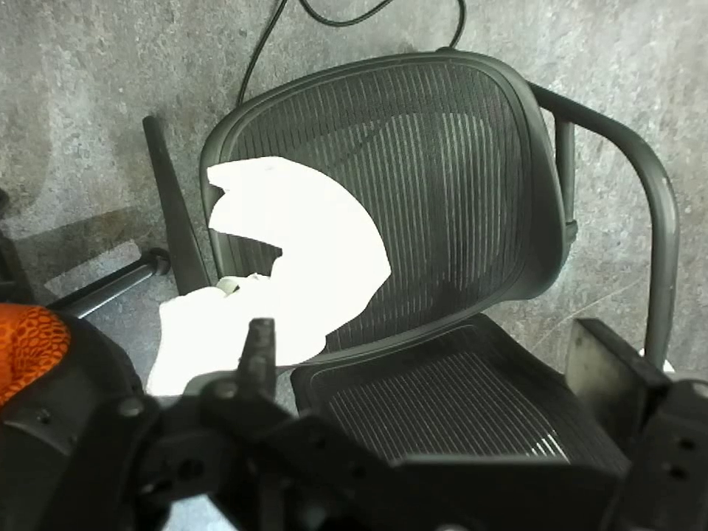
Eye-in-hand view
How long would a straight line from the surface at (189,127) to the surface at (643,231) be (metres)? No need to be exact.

1.20

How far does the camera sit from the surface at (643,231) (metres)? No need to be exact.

1.50

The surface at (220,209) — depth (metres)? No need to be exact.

0.65

